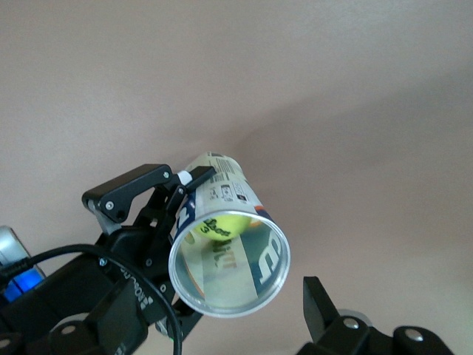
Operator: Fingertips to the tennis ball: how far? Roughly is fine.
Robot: Around 0.06 meters.
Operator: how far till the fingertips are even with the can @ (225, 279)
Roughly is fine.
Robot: Around 0.03 meters.
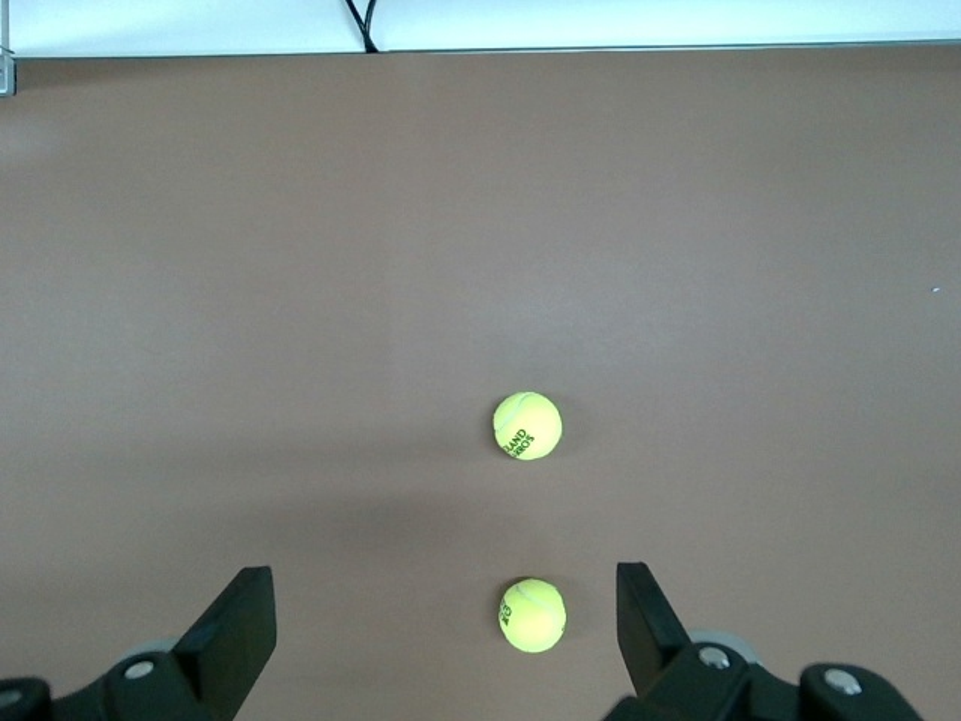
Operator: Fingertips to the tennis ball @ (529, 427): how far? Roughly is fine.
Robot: Around 0.40 meters.
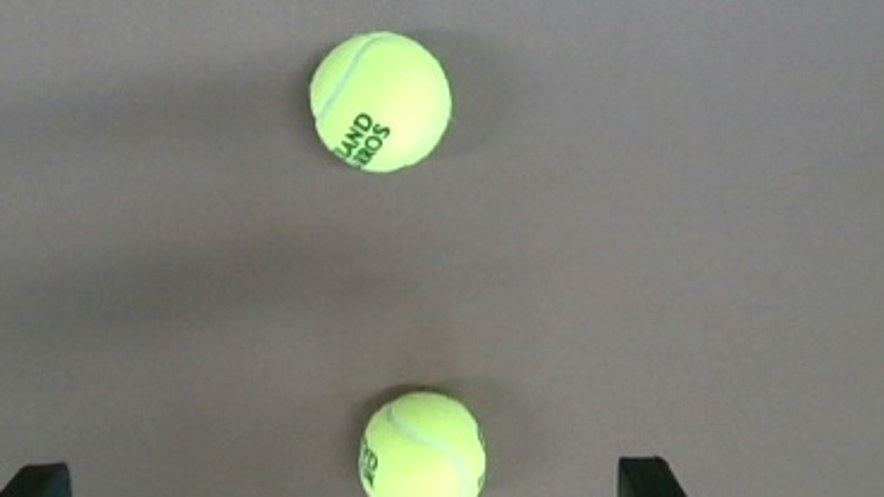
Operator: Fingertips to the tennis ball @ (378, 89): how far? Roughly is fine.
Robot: Around 0.28 meters.
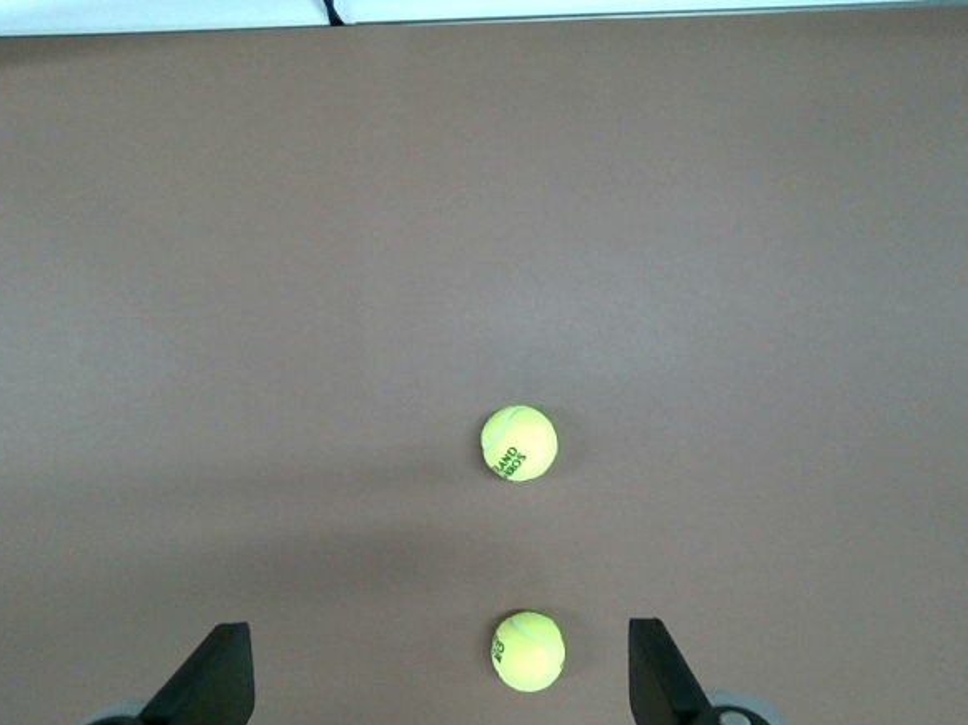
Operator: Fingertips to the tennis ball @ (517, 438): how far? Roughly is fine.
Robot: Around 0.39 meters.
